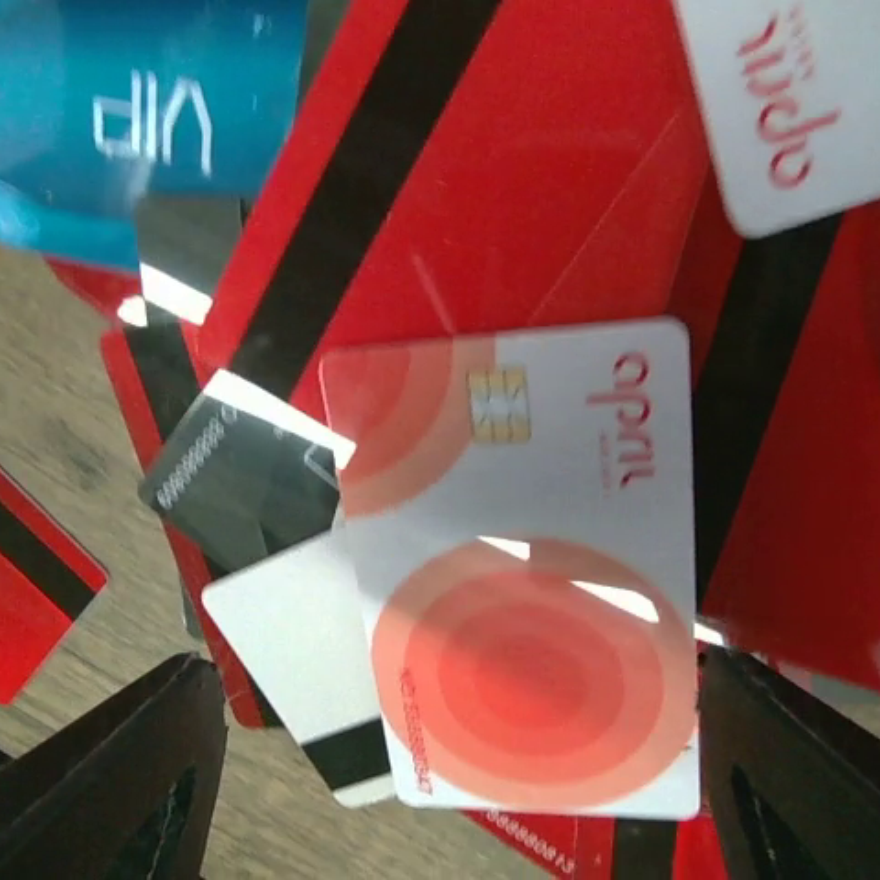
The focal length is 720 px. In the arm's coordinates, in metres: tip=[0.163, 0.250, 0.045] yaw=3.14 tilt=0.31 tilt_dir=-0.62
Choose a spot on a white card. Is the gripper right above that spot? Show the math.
White card: pixel (516, 481)
Going straight down, the gripper lands at: (497, 613)
Offset right in the image ≈ 0.003 m
Offset up in the image ≈ 0.023 m
Image right, in the arm's axes = (cos(yaw), sin(yaw)) = (cos(3.14), sin(3.14)) = (-1.000, 0.002)
Image up, in the arm's axes = (-sin(yaw), cos(yaw)) = (-0.002, -1.000)
Move = offset right · image right + offset up · image up = 0.003 · (-1.000, 0.002) + 0.023 · (-0.002, -1.000) = (-0.003, -0.023) m
Goal = tip + move = (0.163, 0.250) + (-0.003, -0.023) = (0.160, 0.227) m
Length of the move = √((-0.003)² + (-0.023)²) = 0.023 m
Lined up (within 0.02 m)? 0.023 ≥ 0.02, so no
